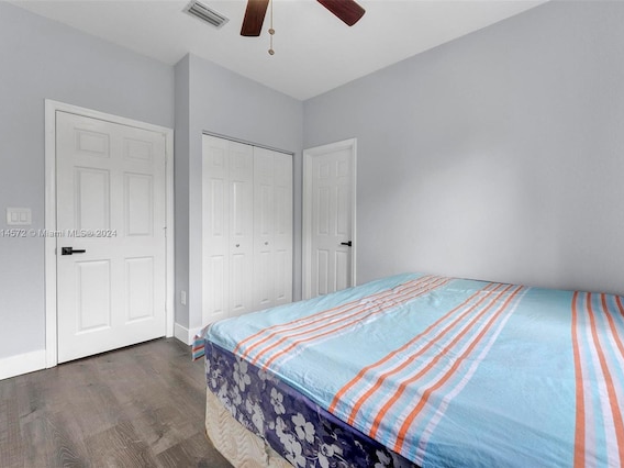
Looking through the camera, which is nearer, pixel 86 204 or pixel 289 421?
pixel 289 421

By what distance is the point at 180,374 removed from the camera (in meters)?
2.24

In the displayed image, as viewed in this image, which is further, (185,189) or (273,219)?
(273,219)

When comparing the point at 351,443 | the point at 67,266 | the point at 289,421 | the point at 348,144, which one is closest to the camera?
the point at 351,443

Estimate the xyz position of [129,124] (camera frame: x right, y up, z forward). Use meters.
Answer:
(-1.59, 0.95, 2.72)

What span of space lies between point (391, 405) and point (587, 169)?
209cm

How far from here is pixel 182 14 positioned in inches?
89.1

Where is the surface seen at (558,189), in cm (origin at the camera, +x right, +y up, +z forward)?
(165, 30, 193)

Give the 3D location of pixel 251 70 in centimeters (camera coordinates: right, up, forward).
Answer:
(-60, 163, 305)

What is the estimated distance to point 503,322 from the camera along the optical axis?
4.25ft

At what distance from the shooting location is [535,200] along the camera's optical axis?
202cm

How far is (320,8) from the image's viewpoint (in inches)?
83.6

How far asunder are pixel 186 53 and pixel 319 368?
9.76 ft

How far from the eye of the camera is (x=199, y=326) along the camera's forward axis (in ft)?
9.35

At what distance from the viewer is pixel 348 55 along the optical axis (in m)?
2.71

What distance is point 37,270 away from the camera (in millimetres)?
2329

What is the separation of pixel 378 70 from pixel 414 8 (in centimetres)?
83

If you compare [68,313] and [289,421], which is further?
[68,313]

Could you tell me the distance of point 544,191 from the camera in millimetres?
1988

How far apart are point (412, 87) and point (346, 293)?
6.67ft

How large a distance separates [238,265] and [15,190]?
1.76 m

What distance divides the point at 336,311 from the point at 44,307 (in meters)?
2.30

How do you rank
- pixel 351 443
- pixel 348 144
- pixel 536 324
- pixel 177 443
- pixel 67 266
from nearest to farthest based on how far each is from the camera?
pixel 351 443 < pixel 536 324 < pixel 177 443 < pixel 67 266 < pixel 348 144
